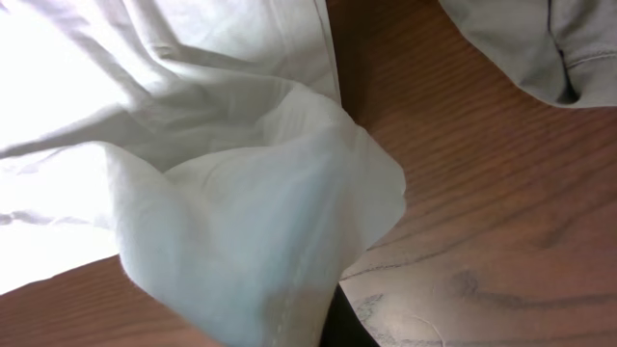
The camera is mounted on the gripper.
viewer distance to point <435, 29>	175 millimeters
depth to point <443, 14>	173 millimeters
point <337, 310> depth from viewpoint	65 millimeters
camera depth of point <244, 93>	195 millimeters
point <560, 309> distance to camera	187 millimeters
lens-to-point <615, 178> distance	172 millimeters
